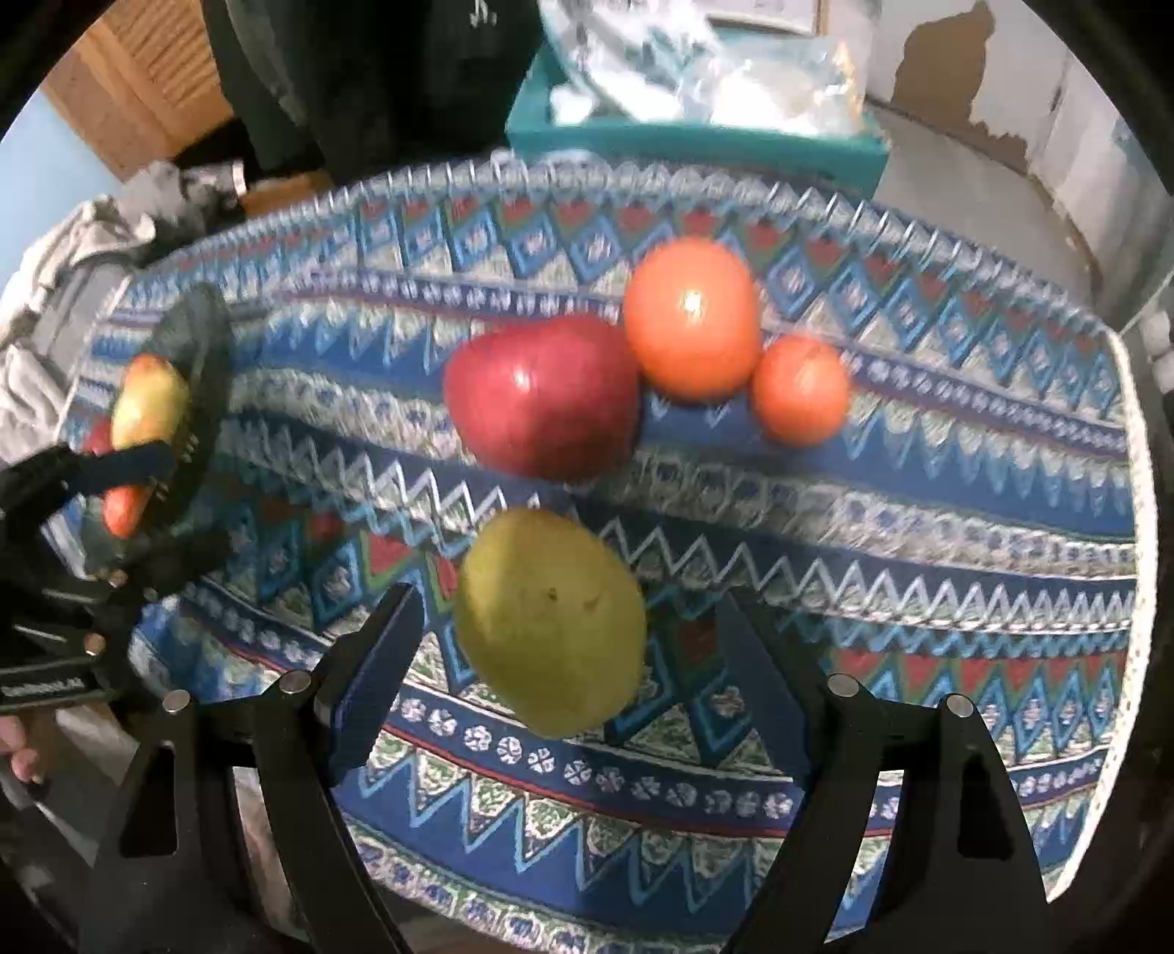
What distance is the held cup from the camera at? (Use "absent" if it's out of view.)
absent
Locate the large orange fruit with one point. (Use "absent" if it's out of view.)
column 690, row 316
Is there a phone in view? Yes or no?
No
